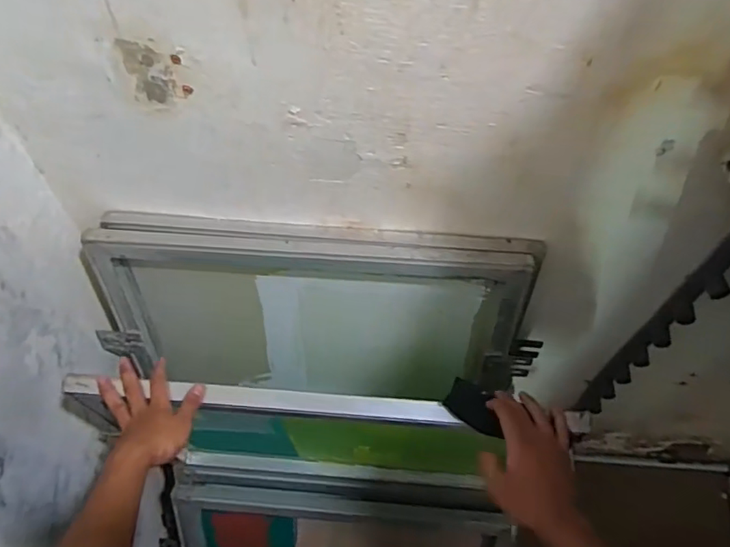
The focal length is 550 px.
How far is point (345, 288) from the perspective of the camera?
94.3 centimetres

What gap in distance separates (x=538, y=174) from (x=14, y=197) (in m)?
0.72

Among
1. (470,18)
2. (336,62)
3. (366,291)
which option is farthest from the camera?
(366,291)

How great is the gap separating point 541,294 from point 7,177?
32.62 inches

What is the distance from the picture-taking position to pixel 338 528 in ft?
3.94

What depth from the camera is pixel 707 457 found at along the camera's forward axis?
1457 mm

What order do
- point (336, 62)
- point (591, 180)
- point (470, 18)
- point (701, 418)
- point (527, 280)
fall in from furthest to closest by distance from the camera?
point (701, 418), point (527, 280), point (591, 180), point (336, 62), point (470, 18)

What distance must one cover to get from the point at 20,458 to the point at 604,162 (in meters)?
0.91

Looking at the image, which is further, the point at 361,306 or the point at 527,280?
the point at 361,306

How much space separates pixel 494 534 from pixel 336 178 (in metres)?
0.78

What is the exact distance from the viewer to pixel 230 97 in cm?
65.8

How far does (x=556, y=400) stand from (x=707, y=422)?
18.21 inches

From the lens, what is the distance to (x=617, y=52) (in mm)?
561

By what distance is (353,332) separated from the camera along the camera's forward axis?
3.280ft

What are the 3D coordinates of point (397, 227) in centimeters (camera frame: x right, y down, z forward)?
(4.9, -6.9, 82.4)

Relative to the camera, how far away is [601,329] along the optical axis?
39.96 inches

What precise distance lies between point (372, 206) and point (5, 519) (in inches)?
26.47

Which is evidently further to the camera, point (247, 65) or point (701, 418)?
point (701, 418)

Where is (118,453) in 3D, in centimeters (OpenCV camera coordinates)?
(-26.2, 19.1, 58.3)

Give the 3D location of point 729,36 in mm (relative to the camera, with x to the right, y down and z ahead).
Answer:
(353, -229, 531)

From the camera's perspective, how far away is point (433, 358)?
101.1cm

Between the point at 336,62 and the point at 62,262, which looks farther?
the point at 62,262

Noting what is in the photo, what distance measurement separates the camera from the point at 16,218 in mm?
774
